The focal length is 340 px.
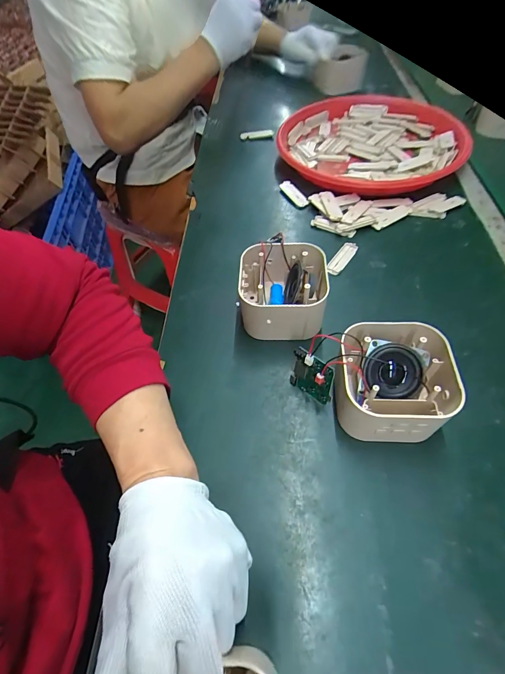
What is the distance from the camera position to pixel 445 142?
1.732 ft

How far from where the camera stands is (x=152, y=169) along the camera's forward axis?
0.789m

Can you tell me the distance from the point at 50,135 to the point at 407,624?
63.25 inches

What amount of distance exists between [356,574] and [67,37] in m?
0.818

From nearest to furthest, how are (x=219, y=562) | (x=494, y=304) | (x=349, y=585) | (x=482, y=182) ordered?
(x=219, y=562) → (x=349, y=585) → (x=494, y=304) → (x=482, y=182)

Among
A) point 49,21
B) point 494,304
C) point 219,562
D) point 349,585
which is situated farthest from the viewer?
point 49,21

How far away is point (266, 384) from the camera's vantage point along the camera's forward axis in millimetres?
336

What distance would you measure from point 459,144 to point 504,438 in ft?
1.436

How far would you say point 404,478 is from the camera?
0.278 metres

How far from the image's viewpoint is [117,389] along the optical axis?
0.282m

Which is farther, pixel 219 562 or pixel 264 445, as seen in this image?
pixel 264 445

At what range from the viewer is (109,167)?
82.1 centimetres

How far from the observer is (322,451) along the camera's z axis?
294mm

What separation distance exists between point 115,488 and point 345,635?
0.310m

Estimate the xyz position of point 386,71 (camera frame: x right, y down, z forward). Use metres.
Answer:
(0.244, -0.482, 0.620)

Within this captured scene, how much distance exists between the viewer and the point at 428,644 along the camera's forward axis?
220mm

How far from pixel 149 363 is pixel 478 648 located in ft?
0.995

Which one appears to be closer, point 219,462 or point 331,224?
point 219,462

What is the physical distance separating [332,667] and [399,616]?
0.054 metres

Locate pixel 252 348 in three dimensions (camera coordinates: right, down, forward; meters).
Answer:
(0.000, 0.012, 0.369)

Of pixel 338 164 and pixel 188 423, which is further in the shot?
pixel 338 164

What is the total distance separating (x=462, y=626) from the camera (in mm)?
224

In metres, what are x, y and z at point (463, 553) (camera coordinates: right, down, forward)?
(0.153, 0.156, 0.246)
